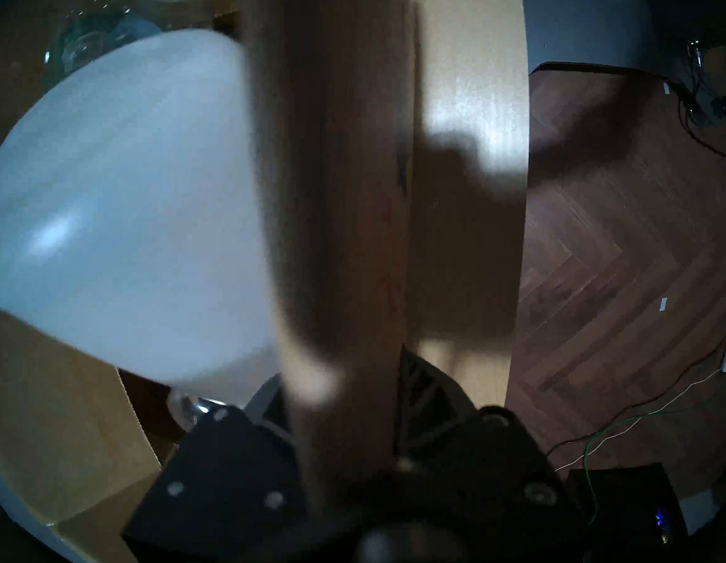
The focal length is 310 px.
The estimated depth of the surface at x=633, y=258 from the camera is 31.9 inches.
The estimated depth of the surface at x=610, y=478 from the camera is 41.0 inches.
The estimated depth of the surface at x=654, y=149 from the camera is 26.8 inches.
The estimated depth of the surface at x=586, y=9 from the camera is 21.1 inches.
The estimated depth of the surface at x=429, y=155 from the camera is 6.2 inches.
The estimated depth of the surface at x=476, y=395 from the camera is 7.8 inches.
